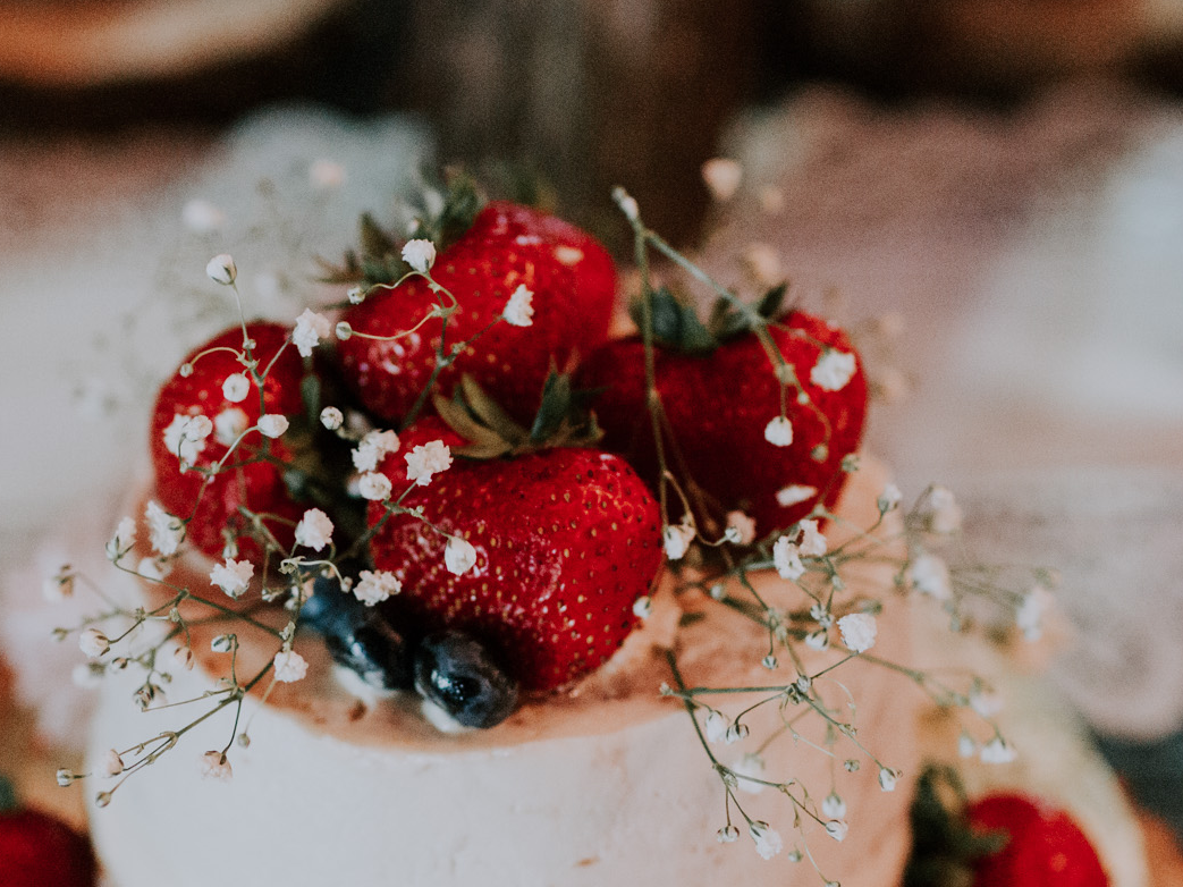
**Find the distance between the green strawberry calyx at 507,430 and the camera.**
Approximately 41.5 cm

**How far back from the lens is the red strawberry at 530,557?**
Approximately 40.3 cm

**camera to the spot at 724,787 distance pls**
Approximately 43.2 cm

**how far away is the spot at 643,686 from the camera in this shot**
Approximately 43.0 cm

